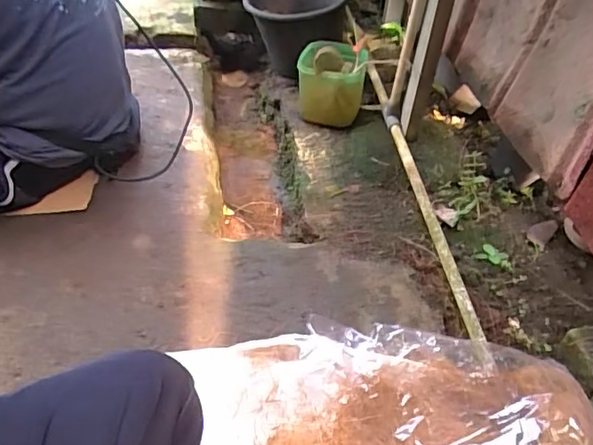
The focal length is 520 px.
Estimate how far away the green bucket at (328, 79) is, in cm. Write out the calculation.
Edges: (332, 41), (332, 128)
Physical span ≈ 21.4 cm
Apparent span = 128 − 41 = 87 px
Depth = focal length × physical span ÷ apparent span = 520 × 21.4 ÷ 87 = 127.9 cm
